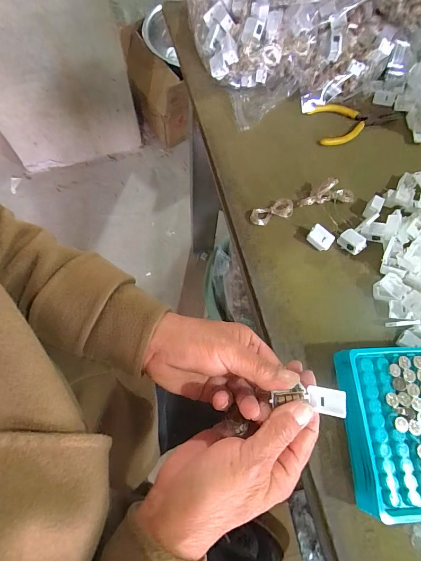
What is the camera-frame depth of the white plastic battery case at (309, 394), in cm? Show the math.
Edges: (270, 393), (346, 405)
Actual size parallel to the image plane: about 5.7 cm
Apparent size = sqrt((346 - 270)^2 + (405 - 393)^2) = 77 px
Focal length: about 310 px
Depth = focal length * actual size / apparent size = 310 * 5.7 / 77 = 22.9 cm
